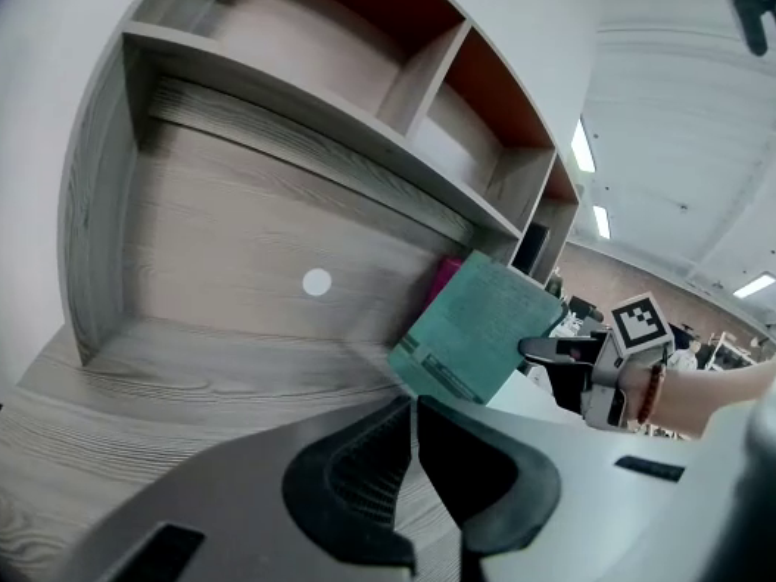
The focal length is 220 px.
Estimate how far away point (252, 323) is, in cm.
32.3
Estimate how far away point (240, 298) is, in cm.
29.9
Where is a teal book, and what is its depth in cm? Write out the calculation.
Pixel: (461, 348)
Opposite edges: (433, 303), (513, 369)
Apparent span = √((513 - 433)² + (369 - 303)²) = 104 px
Real span ≈ 16.7 cm
Depth = focal length × real span / apparent span = 220 × 16.7 / 104 = 35.3 cm
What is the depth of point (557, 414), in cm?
46.9
